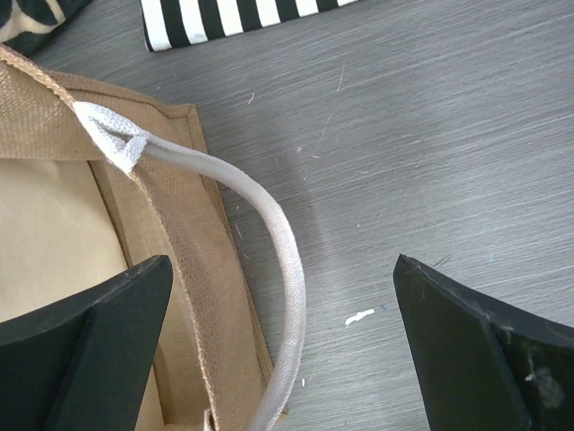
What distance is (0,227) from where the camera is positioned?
0.893 ft

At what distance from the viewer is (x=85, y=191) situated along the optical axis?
0.381 meters

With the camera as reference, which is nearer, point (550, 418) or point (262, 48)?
point (550, 418)

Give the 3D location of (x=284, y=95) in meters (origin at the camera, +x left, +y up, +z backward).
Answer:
(0.003, 0.121, -0.393)

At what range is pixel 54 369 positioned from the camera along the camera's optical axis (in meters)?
0.076

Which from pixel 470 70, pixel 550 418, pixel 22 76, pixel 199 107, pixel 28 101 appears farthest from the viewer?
pixel 199 107

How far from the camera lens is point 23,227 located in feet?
0.957

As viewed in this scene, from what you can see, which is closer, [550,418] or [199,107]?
[550,418]

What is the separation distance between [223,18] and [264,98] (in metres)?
0.089

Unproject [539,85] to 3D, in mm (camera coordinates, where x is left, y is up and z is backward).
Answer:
(-237, 122, -361)

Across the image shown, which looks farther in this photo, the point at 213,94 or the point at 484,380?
the point at 213,94

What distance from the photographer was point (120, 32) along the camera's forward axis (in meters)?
0.413

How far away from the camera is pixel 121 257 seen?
0.415 metres

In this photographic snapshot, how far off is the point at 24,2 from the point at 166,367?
1.242ft

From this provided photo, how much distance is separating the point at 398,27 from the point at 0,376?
1.336 ft

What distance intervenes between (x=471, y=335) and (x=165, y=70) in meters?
0.405

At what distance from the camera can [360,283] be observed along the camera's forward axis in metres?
0.390

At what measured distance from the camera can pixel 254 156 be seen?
400 mm

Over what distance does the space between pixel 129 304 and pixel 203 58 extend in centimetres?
34.9

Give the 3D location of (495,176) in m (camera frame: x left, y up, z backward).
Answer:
(-0.199, 0.037, -0.369)

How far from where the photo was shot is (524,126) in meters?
0.364

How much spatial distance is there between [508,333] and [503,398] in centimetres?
1.3

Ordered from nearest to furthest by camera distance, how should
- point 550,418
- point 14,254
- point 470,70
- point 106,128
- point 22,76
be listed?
point 550,418, point 106,128, point 22,76, point 14,254, point 470,70
